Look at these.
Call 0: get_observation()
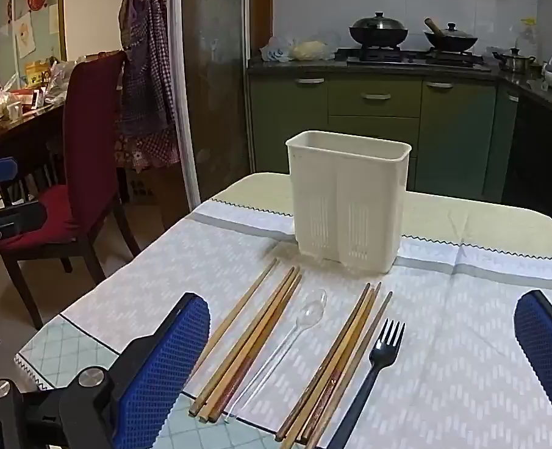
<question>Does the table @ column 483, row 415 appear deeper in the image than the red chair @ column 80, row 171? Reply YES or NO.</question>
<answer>NO</answer>
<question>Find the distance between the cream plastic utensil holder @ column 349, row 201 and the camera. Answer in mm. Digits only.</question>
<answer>430</answer>
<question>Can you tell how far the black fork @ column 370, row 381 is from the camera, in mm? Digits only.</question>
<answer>324</answer>
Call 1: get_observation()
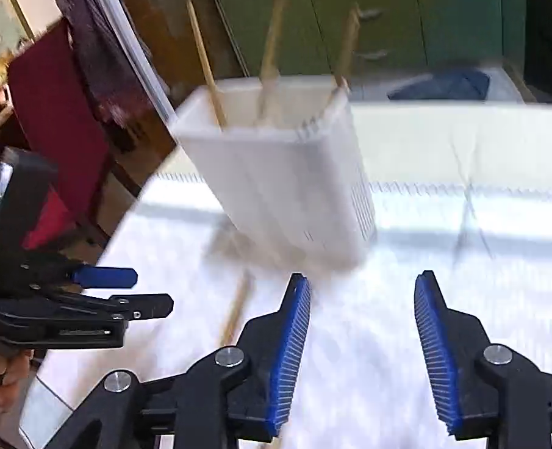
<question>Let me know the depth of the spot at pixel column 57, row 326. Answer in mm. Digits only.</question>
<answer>186</answer>
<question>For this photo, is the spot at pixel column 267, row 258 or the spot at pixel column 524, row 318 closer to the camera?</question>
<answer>spot at pixel column 524, row 318</answer>
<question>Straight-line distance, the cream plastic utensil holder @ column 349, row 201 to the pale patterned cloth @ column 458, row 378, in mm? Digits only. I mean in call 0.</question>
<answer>232</answer>
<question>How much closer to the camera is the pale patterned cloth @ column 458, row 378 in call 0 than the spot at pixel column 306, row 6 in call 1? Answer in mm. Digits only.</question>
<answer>1161</answer>
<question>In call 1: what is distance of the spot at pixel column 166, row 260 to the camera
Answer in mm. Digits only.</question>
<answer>435</answer>
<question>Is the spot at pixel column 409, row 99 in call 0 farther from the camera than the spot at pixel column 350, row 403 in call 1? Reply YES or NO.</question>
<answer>YES</answer>
